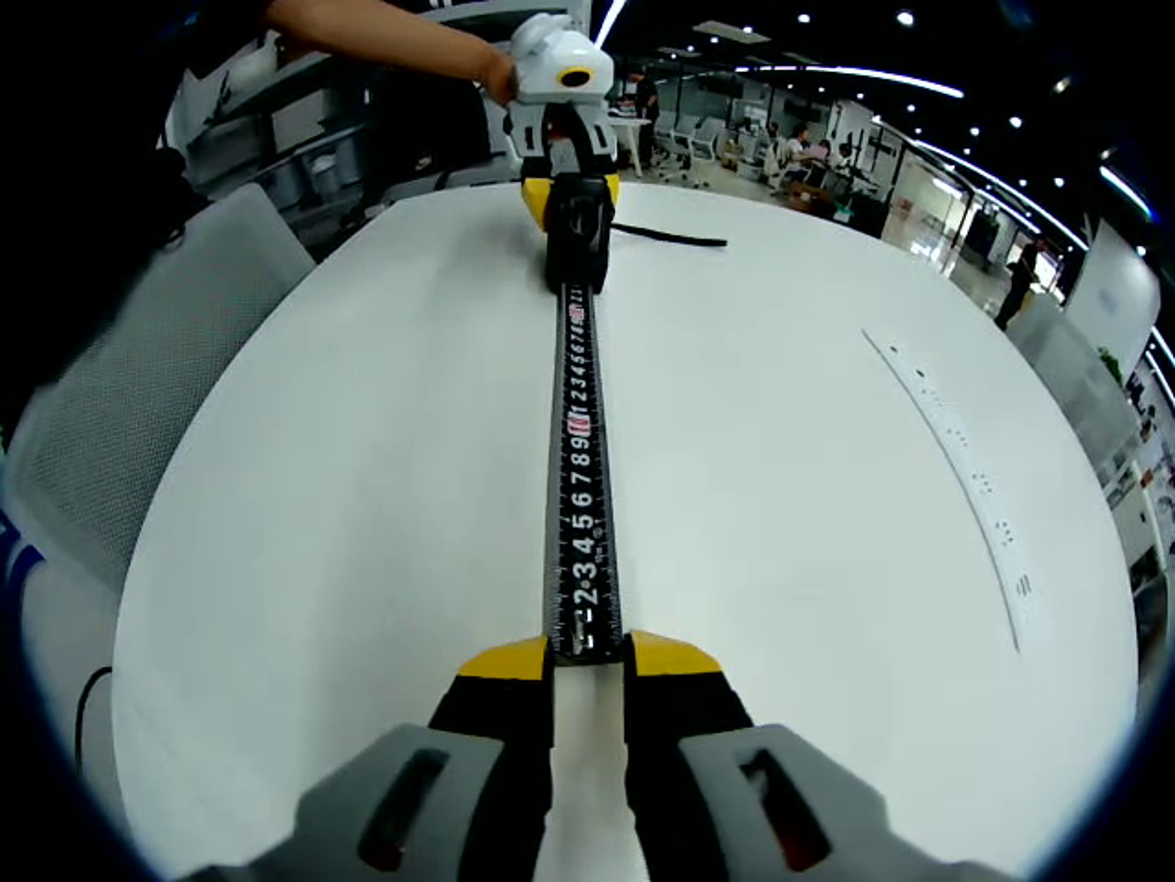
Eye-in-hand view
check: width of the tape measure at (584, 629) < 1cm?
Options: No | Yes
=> No
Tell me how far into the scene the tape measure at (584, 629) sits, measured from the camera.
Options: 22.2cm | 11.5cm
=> 11.5cm
